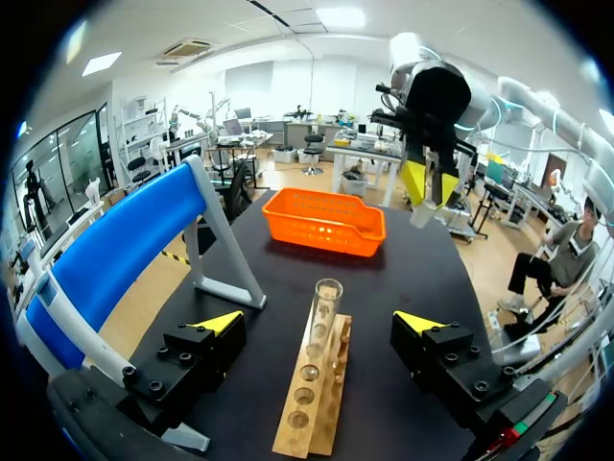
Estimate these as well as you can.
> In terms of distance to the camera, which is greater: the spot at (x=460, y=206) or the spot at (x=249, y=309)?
It would be the spot at (x=460, y=206).
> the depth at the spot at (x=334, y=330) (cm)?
Roughly 31.6 cm from the viewpoint.
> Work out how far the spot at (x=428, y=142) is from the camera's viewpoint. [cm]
19.3 cm or so.
